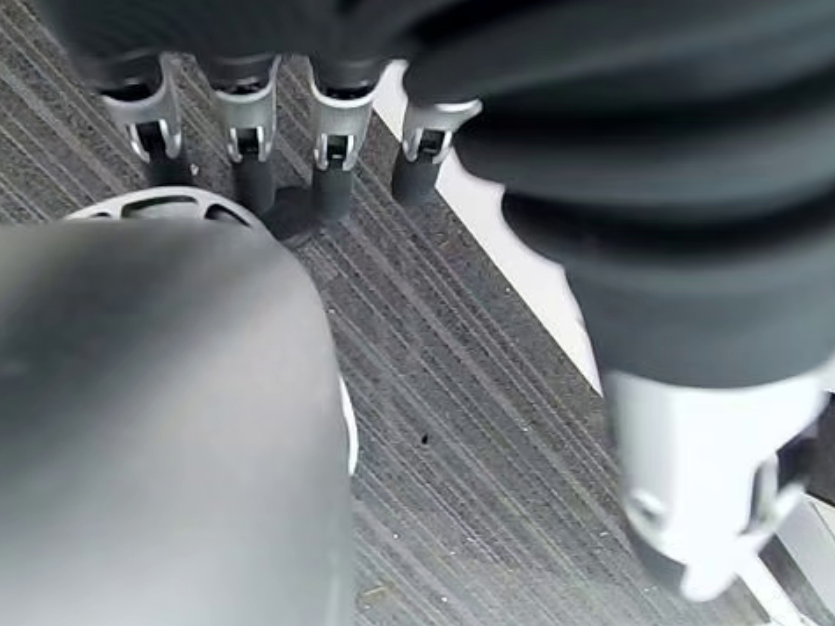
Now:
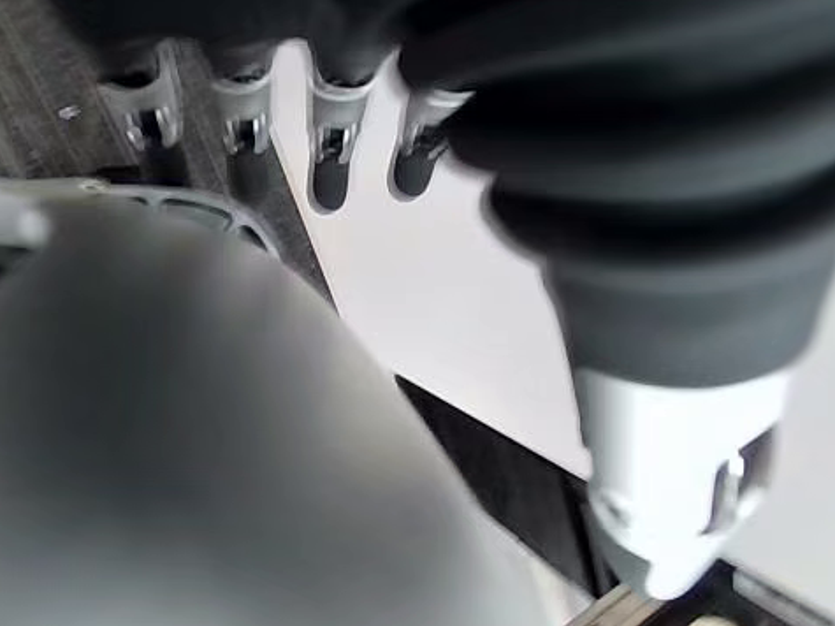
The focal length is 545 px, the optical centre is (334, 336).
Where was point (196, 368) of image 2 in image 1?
moved
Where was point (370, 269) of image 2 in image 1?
hidden
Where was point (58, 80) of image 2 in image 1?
hidden
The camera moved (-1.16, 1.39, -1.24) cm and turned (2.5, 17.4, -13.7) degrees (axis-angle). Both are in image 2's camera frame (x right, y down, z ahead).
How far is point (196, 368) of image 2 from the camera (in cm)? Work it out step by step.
Match in image 1: it moved, so can't triangulate
Estimated depth ≈ 7.8 cm
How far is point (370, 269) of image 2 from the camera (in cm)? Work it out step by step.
Match in image 1: hidden, so can't triangulate
Estimated depth ≈ 56.8 cm
